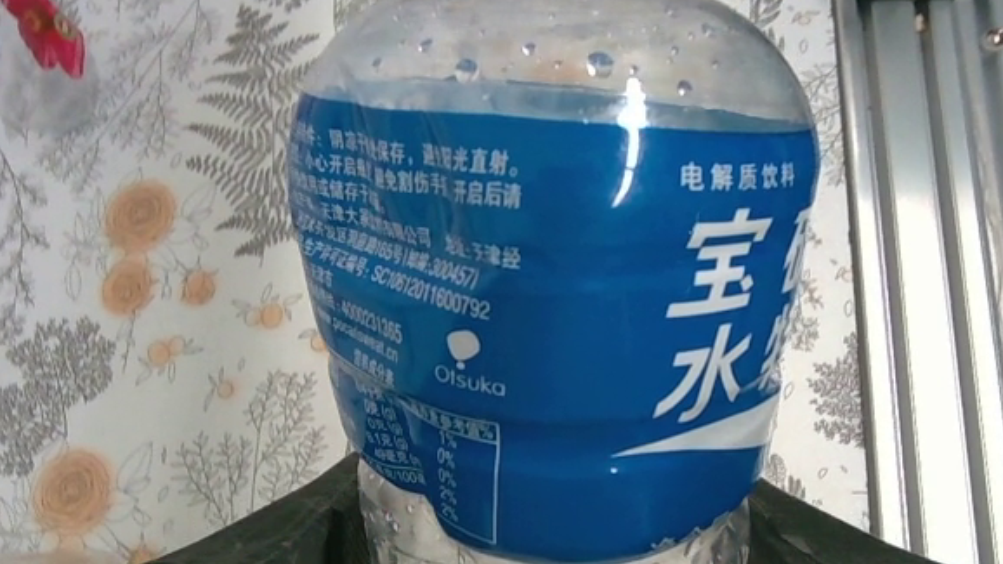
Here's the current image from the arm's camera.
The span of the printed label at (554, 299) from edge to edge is 5 centimeters.
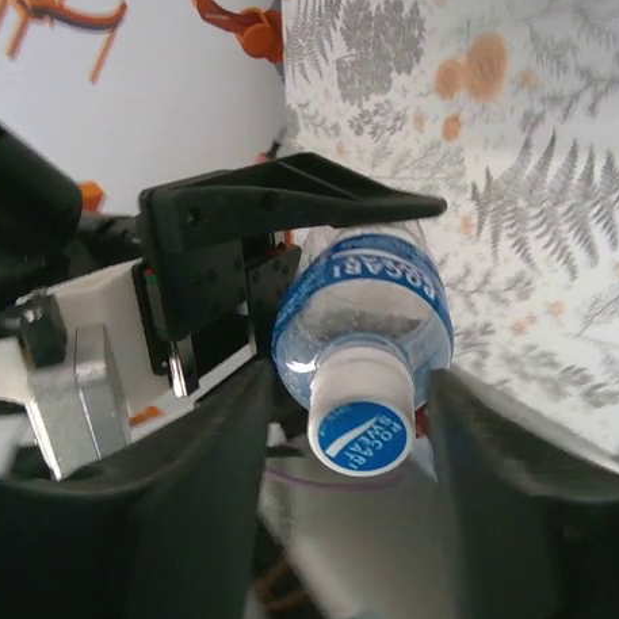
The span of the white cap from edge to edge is 3 centimeters.
